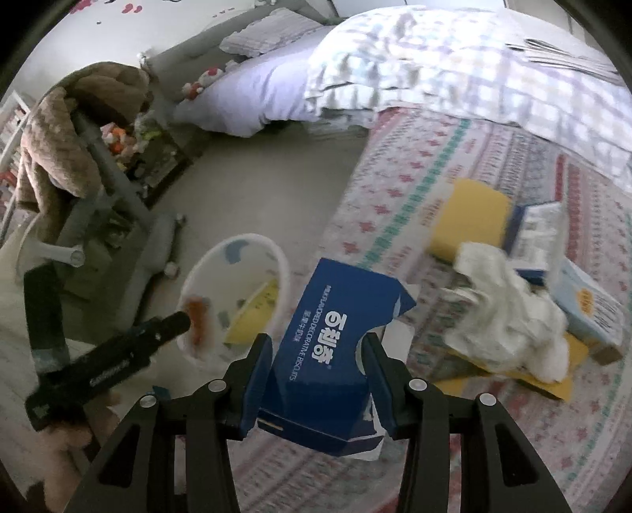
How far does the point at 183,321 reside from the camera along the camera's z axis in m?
0.179

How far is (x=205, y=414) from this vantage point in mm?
60

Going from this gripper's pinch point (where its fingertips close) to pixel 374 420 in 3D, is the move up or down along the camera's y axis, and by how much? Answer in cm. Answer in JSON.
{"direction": "down", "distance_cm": 3.3}

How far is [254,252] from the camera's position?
0.340 metres

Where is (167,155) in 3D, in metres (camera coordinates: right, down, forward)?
(-0.978, -0.796, 1.220)

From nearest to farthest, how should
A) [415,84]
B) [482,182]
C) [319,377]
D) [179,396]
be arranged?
[319,377]
[482,182]
[415,84]
[179,396]

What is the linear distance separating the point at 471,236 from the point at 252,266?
304mm

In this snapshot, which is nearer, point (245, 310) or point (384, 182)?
point (384, 182)

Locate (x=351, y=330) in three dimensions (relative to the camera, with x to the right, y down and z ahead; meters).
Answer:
(0.016, 0.025, 0.113)

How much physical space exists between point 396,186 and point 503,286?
17.9 cm

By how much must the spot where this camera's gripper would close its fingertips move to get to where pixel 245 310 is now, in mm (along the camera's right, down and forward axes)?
(-109, 13, 225)

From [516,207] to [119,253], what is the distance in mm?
1480

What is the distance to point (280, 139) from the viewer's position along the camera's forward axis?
1011 millimetres

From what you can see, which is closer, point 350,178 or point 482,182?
point 482,182

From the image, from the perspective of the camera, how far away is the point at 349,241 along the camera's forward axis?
0.799 feet

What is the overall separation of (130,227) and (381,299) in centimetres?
167.6

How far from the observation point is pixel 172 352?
2.232ft

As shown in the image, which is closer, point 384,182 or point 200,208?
point 384,182

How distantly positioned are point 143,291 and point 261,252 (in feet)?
2.928

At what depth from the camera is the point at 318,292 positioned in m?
0.121

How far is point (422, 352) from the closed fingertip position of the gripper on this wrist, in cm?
9.6

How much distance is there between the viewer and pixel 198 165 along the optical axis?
4.113 feet

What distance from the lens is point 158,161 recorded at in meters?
1.201

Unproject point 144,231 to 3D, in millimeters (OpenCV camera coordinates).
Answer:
(-757, -203, 860)

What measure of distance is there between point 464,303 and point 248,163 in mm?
1097

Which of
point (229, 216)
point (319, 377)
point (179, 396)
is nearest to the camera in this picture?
point (319, 377)

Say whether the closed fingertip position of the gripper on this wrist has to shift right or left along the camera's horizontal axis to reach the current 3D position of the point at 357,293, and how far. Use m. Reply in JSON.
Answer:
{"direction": "right", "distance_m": 0.019}
